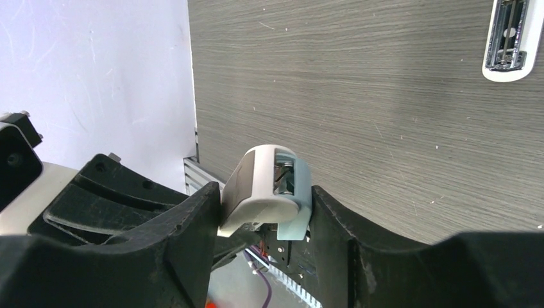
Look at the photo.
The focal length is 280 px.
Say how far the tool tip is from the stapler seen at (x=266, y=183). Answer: The fingertips are 2.5 cm from the stapler seen at (x=266, y=183).
